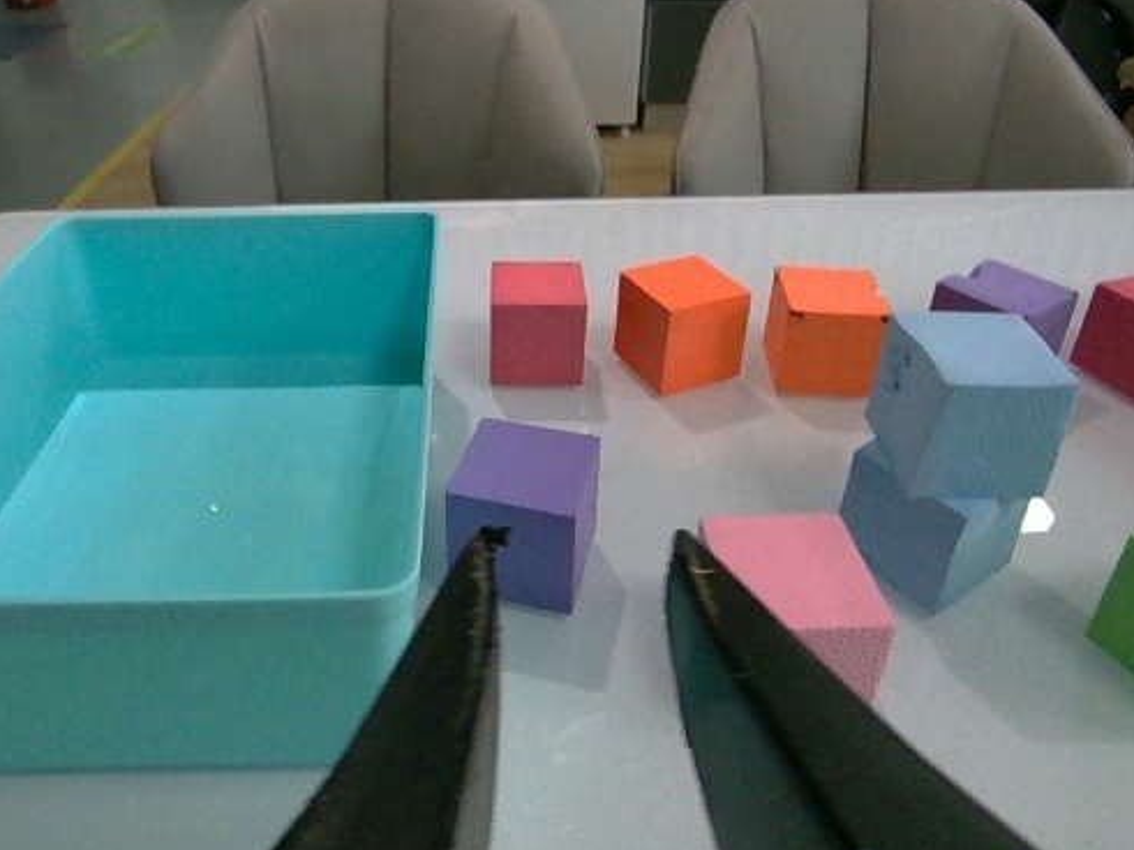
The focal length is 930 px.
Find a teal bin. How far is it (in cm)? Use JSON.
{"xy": [116, 537], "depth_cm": 46.9}
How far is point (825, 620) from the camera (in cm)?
33.4
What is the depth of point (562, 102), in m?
0.935
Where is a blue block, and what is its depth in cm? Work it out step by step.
Location: (968, 409)
Edge pixels: (867, 405), (1072, 405)
Apparent span = 1072 - 867 = 205 px
Physical span ≈ 8.4 cm
Depth = focal length × physical span / apparent span = 930 × 8.4 / 205 = 38.1 cm
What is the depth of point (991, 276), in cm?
57.0
